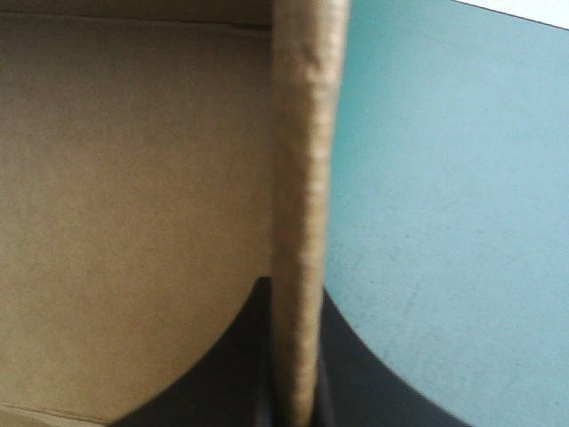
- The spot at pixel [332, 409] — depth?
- 2.5 inches
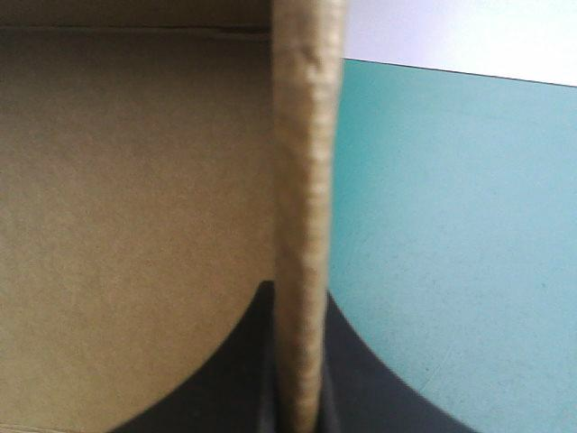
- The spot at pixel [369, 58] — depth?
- 20.8 inches
